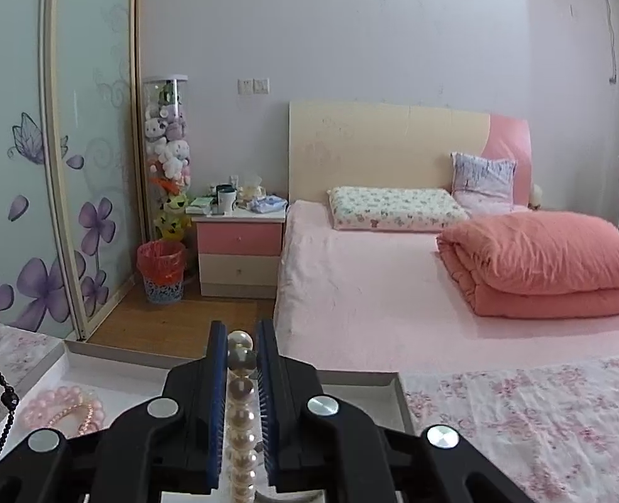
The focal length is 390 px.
### Am I right that the spot at [313, 314] is closer to the camera than the spot at [459, 214], or not?
yes

### If you stretched a string from the spot at [524, 183] straight to the spot at [137, 174], how long would it be? Report lengths in m. Digits only.
2.31

### Estimate the distance from the camera to the spot at [97, 36]. Report lengths in m. Digits only.
1.44

### Need depth of the spot at [524, 183] from the camera. Report lengths in m. Digits only.
2.07

### the depth at the spot at [137, 174]? Report lengths in m. Digits only.
2.07

### How distant is the spot at [104, 133] from the spot at [459, 214]? Report lengths in m. Digits only.
1.75

### Please estimate how far the spot at [517, 221] lies from the spot at [97, 36]. Report lengths in m. Digits only.
1.96

### what is distance of the spot at [517, 221] to the camera
Report lengths in m. Digits only.
1.19

